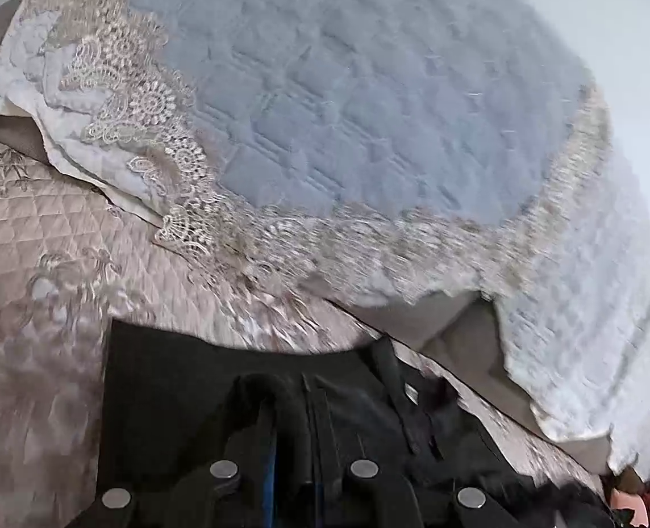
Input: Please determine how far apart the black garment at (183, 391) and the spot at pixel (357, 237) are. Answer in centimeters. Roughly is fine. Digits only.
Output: 22
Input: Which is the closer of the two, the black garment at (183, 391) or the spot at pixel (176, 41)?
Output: black garment at (183, 391)
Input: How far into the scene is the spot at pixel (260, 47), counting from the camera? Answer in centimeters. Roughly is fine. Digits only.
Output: 27
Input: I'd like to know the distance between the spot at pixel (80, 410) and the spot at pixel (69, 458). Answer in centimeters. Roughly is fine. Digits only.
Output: 3
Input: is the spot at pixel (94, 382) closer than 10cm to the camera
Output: Nope.
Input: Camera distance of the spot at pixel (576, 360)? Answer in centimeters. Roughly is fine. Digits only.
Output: 50
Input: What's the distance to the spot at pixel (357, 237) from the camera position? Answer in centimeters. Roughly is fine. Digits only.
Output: 35
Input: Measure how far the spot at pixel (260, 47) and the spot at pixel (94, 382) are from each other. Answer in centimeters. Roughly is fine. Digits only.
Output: 31
